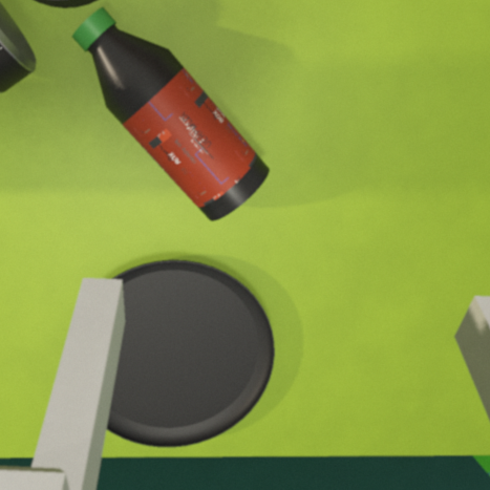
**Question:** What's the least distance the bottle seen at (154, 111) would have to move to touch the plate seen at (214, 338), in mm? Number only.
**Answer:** 43

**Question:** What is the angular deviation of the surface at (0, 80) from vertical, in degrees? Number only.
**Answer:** 26

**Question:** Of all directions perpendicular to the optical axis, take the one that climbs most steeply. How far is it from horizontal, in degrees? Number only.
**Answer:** 20

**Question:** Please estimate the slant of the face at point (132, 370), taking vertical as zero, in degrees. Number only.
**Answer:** 90

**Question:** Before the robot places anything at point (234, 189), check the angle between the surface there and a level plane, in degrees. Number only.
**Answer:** 1

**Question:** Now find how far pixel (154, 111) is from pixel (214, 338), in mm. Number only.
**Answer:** 214

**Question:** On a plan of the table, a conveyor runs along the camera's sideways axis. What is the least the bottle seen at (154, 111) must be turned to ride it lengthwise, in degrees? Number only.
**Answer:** 50

